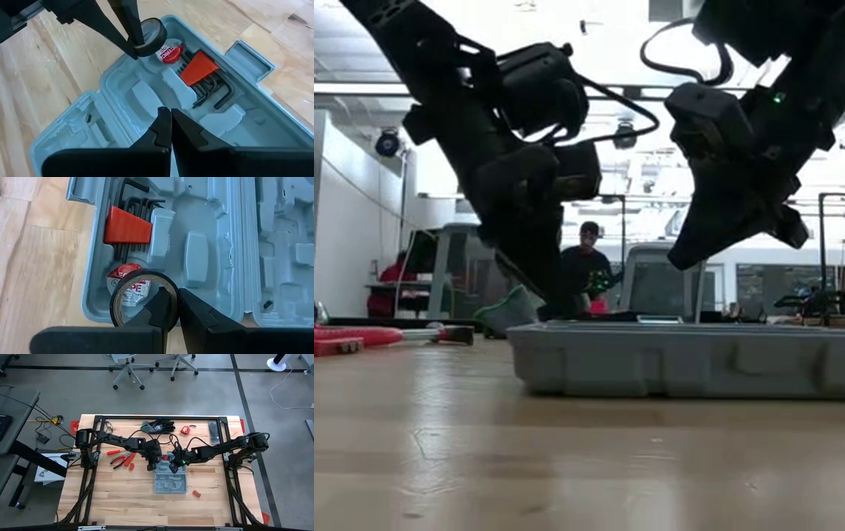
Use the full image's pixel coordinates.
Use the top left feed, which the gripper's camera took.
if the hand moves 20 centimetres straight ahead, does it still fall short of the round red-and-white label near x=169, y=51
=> No
